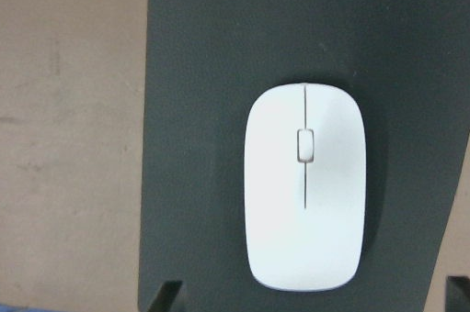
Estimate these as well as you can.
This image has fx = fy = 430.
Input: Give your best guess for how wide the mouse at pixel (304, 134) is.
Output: roughly 5.7cm
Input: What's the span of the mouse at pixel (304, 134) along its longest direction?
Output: roughly 10.8cm
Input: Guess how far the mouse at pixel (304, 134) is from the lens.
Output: roughly 19.6cm
